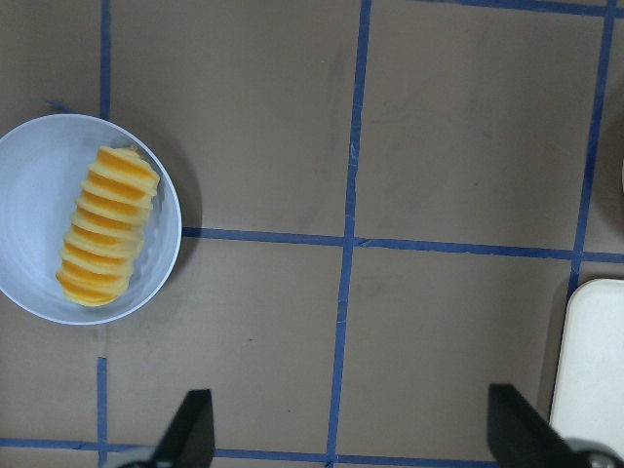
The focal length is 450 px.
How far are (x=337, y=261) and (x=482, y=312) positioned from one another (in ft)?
0.527

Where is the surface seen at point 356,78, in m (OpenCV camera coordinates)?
(0.041, -0.150, 0.438)

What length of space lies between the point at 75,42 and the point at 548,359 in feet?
1.879

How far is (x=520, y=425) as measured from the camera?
12.1 cm

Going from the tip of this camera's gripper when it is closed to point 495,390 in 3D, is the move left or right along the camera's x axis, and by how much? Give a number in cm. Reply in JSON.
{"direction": "right", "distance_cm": 4.4}

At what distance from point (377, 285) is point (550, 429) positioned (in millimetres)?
351

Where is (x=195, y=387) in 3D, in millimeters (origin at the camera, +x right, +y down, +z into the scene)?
(-125, 162, 479)

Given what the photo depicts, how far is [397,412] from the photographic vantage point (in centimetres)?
48.7

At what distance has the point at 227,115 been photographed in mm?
441

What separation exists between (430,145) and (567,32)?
0.555 ft

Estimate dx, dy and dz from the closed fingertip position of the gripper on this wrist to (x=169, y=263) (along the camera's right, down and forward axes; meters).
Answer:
(-0.150, -0.029, 0.273)

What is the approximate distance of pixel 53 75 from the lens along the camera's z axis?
0.434 metres

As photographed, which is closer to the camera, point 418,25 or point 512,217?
point 418,25

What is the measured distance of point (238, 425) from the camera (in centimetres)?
48.6

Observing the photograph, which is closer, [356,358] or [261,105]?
[261,105]

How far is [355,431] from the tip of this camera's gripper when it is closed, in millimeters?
366

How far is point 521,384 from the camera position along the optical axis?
1.589 ft

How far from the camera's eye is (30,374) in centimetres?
47.4

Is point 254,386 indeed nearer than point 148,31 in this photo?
No

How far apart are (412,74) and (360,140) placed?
80 millimetres

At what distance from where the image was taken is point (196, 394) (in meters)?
0.143

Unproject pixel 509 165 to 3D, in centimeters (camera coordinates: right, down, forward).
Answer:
(19.5, -6.9, 45.2)

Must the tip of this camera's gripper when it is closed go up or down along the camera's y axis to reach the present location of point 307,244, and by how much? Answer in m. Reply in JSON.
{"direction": "up", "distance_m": 0.047}

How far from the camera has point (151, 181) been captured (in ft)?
1.380

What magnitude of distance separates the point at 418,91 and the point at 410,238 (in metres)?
0.145
